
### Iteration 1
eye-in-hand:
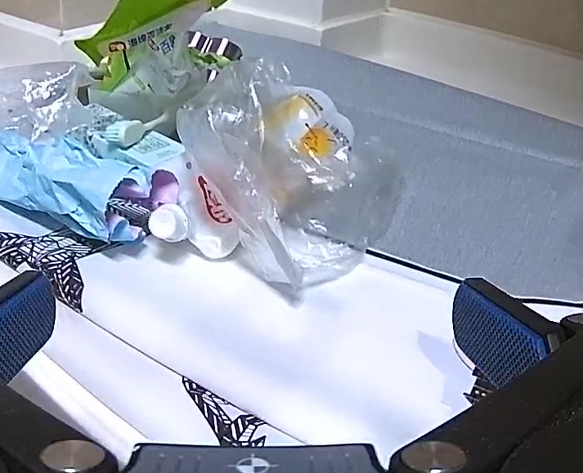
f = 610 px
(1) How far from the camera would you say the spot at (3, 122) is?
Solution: 14.0 inches
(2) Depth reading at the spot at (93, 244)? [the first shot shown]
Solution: 12.7 inches

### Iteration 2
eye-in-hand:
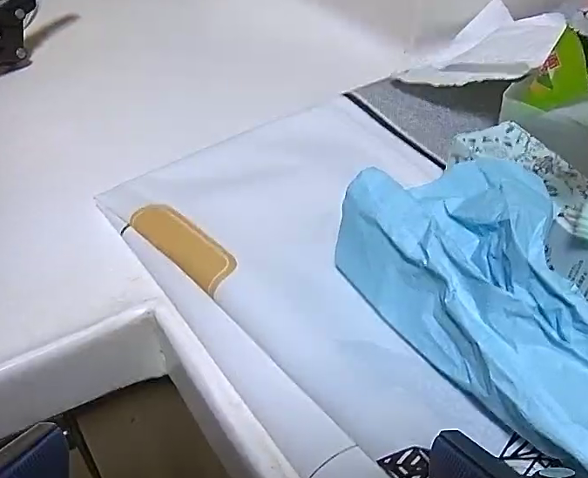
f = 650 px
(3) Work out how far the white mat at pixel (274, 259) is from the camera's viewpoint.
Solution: 9.5 inches
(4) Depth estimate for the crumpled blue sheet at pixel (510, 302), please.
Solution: 7.1 inches
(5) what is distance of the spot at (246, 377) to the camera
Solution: 8.3 inches
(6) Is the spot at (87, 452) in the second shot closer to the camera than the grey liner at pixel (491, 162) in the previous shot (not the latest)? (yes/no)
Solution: yes
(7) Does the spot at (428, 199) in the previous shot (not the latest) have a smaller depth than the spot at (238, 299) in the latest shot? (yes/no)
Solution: no
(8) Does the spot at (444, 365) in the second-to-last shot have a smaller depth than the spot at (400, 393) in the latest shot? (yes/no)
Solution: no
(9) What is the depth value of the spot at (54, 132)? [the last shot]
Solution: 13.5 inches
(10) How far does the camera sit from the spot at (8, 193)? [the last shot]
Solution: 11.9 inches
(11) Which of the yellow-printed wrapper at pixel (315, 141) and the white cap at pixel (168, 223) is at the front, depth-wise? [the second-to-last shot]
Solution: the white cap
